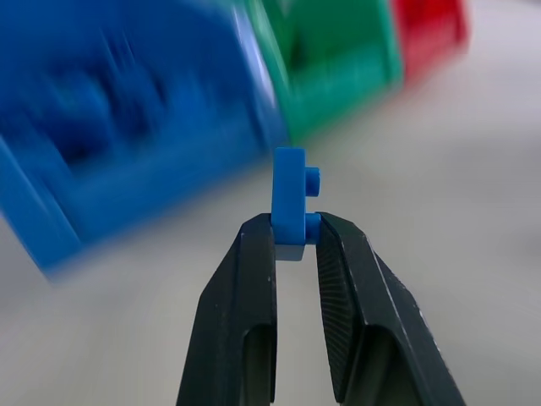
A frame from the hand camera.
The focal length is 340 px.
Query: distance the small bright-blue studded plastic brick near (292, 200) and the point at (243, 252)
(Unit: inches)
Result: around 1.0 in
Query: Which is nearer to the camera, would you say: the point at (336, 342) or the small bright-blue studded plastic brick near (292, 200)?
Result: the point at (336, 342)
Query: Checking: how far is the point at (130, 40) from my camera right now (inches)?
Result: around 8.4 in
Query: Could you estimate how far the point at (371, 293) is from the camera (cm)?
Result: around 6.4 cm
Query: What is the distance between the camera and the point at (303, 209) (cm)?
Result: around 9.3 cm
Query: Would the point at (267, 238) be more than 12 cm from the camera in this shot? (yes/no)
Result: no
